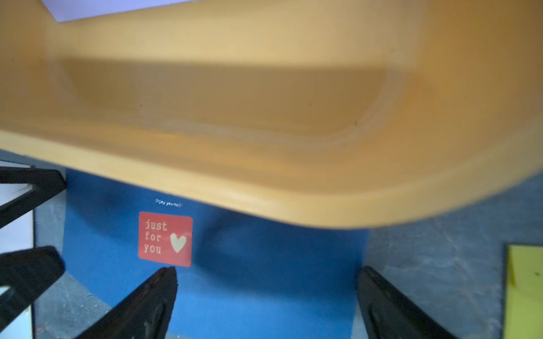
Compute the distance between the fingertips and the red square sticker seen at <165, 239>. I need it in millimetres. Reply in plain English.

From the fingertips, the distance to the red square sticker seen at <165, 239> comes to 76 millimetres.

